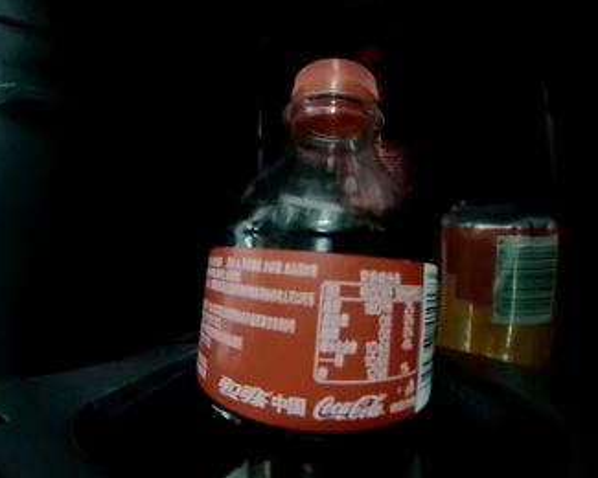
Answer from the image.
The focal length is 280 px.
[request] Work out how far the point at (492, 238) is from the camera's viewpoint.
(A) 95 mm
(B) 177 mm
[reply] (A) 95 mm
[request] Based on this photo, what's the distance between the red cap at (332, 81) and the point at (492, 238)?
(A) 153 mm
(B) 84 mm
[reply] (B) 84 mm
[request] Calculate the distance from the point at (367, 113) to the orange can at (501, 291).
(A) 85 mm
(B) 56 mm
[reply] (A) 85 mm
